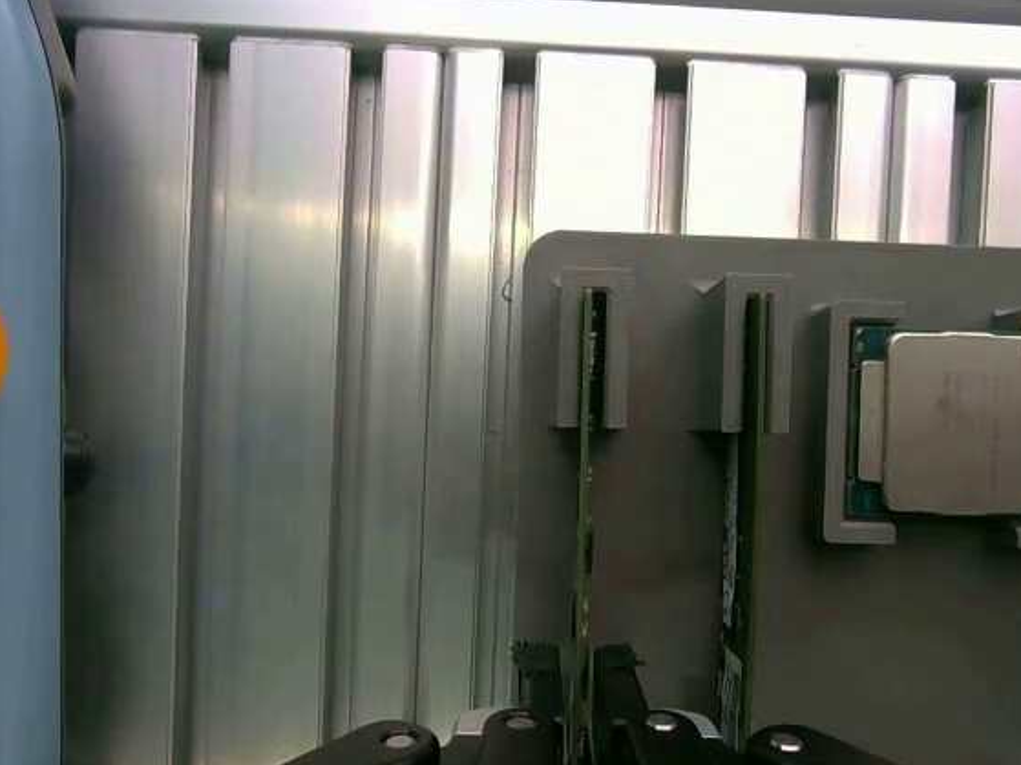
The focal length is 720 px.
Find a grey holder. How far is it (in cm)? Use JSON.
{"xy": [658, 543], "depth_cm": 18.1}
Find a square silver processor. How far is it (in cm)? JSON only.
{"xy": [959, 424], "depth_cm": 16.8}
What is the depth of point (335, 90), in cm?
18.6
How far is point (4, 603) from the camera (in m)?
0.151
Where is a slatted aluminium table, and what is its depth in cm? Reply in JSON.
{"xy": [331, 358], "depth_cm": 18.7}
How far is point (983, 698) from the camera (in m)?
0.183
